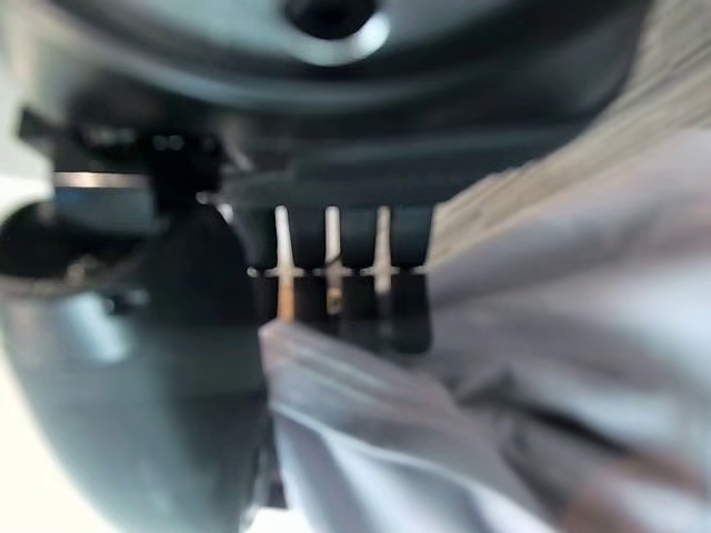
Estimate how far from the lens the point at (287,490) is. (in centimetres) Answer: Depth: 11.0cm.
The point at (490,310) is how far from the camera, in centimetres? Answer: About 17.0cm.
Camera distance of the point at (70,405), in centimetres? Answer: 6.5cm.
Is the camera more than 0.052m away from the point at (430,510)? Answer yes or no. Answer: Yes.
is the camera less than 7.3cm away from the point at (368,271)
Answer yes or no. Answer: No.
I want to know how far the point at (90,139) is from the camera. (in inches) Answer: The point at (90,139) sits about 2.4in away.
